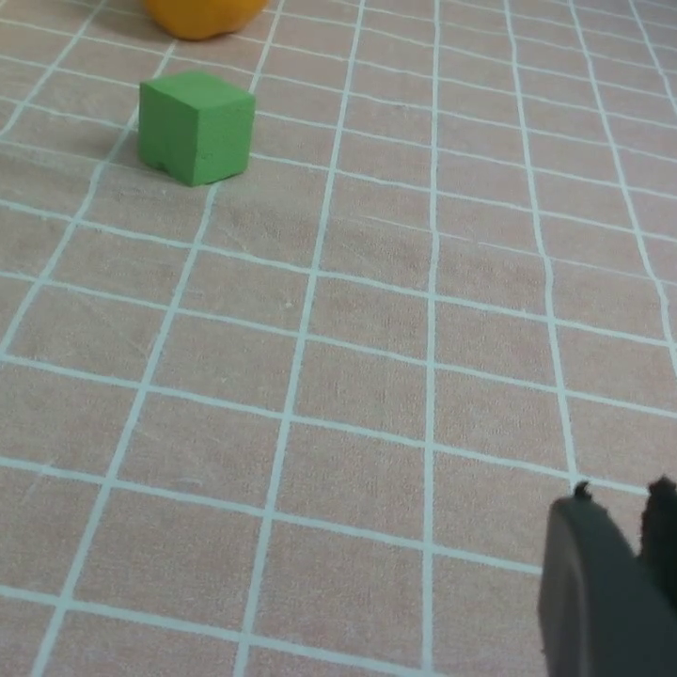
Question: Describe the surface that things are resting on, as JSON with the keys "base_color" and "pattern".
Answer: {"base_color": "pinkish beige", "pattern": "pale blue grid lines"}

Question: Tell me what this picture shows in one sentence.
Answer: A green cube and a partly visible rounded orange object sit on a pinkish-beige surface with a light blue grid, with dark gripper fingers at the lower right.

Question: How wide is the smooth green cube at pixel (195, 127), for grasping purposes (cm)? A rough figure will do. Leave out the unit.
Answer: 5

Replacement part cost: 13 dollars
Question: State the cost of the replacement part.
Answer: 13 dollars

